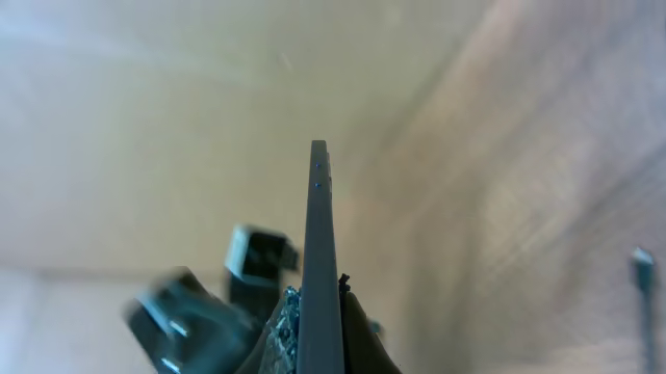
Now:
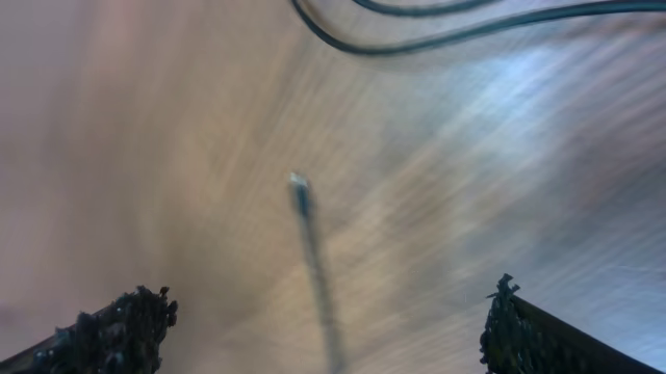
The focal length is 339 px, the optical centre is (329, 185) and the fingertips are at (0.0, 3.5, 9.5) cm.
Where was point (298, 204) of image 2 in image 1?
[637, 279]
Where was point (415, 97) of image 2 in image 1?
out of view
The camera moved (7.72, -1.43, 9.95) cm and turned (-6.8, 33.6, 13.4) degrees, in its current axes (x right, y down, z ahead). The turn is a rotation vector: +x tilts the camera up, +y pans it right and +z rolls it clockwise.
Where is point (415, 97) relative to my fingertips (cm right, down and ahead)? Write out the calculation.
Match in image 1: out of view, so can't triangulate
Depth by eye ≈ 19.3 cm
Right of the camera = (x − centre x) × depth ÷ focal length = (415 − 329) × 19.3 ÷ 339 = 4.9 cm
Down from the camera = (y − centre y) × depth ÷ focal length = (97 − 185) × 19.3 ÷ 339 = -5.0 cm
From the fingertips = (right, down, depth) − fingertips = (4.9, -5.0, 19.3) − (0.0, 3.5, 9.5) = (4.9, -8.5, 9.8) cm
Is that point where the fingertips would close? no
